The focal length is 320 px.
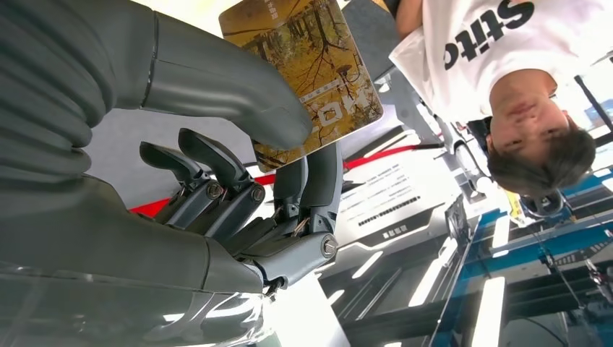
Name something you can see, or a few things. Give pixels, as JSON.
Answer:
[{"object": "key", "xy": [303, 71]}]

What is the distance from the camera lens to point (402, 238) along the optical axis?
7943 millimetres

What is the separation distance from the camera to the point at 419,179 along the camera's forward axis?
25.204 feet

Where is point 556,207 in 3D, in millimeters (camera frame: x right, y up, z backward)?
(1482, -198, -1877)

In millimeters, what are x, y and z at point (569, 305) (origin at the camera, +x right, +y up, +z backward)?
(2295, -1145, -2771)

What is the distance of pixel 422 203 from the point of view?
25.217 feet

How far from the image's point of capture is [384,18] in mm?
2427

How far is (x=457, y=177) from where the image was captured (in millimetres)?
7260

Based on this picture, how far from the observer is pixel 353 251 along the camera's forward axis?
8.773 m

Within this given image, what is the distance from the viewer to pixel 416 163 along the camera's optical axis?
302.83 inches

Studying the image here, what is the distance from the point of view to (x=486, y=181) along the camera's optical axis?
1.870 meters
